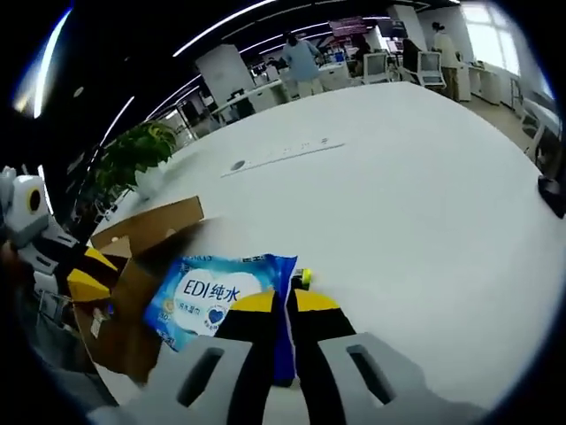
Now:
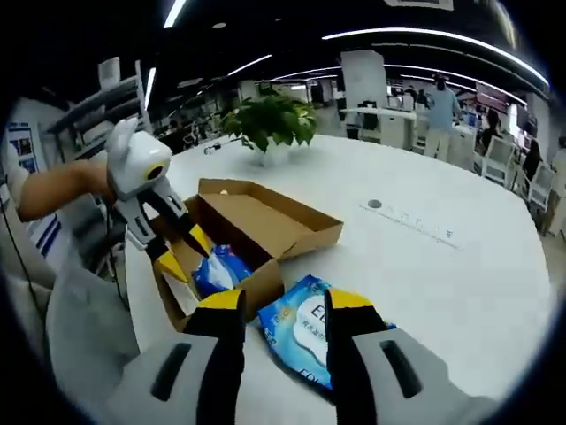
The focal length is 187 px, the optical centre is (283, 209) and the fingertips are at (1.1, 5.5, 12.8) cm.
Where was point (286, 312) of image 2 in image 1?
[169, 305]
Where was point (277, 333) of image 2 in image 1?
[170, 330]
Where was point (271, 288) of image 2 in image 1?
[144, 289]
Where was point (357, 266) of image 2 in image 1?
[229, 226]
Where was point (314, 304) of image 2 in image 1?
[185, 282]
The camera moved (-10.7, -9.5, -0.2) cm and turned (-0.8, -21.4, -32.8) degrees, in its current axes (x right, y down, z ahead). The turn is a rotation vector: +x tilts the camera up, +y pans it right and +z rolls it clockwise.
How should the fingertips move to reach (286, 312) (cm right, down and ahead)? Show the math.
In image 1: (169, 305)
Lens distortion: too large to triangulate
Depth ≈ 21.2 cm
Right of the camera ≈ 0.3 cm
Down from the camera ≈ 13.1 cm
From the fingertips = (right, down, depth) - fingertips = (0.3, 13.1, 21.2) - (1.1, 5.5, 12.8) = (-0.8, 7.6, 8.4) cm
If I closed now, would that point be between the fingertips? no
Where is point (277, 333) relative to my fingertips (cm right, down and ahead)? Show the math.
In image 1: (170, 330)
Lens distortion: too large to triangulate
Depth ≈ 19.0 cm
Right of the camera ≈ -0.8 cm
Down from the camera ≈ 15.0 cm
From the fingertips = (right, down, depth) - fingertips = (-0.8, 15.0, 19.0) - (1.1, 5.5, 12.8) = (-1.9, 9.5, 6.2) cm
If I closed now, would that point be between the fingertips? no
